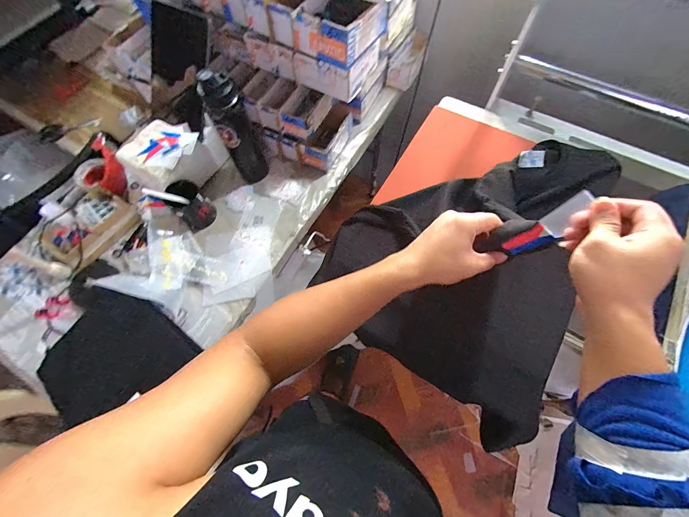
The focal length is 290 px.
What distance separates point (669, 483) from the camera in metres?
0.217

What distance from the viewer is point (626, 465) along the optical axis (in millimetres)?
234

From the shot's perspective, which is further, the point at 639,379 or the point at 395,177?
the point at 395,177

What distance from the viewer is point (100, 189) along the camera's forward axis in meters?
0.756

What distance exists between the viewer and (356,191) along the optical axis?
137.6 centimetres

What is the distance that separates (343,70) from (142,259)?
2.084ft

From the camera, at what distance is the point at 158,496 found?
0.179 metres

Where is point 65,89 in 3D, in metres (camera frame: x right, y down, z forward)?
(-1.328, -0.804, 1.399)

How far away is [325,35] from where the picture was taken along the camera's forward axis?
0.578m

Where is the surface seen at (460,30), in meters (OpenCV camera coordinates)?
(0.337, -0.663, 0.858)

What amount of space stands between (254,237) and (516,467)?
1.402 metres

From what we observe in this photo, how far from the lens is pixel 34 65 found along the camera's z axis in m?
1.264

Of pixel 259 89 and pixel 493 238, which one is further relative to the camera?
pixel 259 89

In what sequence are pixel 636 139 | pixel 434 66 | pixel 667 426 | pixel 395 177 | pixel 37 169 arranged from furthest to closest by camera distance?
pixel 37 169, pixel 434 66, pixel 636 139, pixel 395 177, pixel 667 426

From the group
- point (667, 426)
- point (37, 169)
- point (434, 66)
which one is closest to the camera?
point (667, 426)

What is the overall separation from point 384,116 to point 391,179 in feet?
1.314

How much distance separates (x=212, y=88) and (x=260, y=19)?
21.2 cm

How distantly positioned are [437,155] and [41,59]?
1715 mm

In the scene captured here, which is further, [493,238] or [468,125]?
[468,125]

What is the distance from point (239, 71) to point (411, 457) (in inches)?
62.21

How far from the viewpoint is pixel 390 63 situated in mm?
884

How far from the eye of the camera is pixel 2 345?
669mm

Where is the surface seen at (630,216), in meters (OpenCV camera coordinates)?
(0.285, -0.042, 0.294)
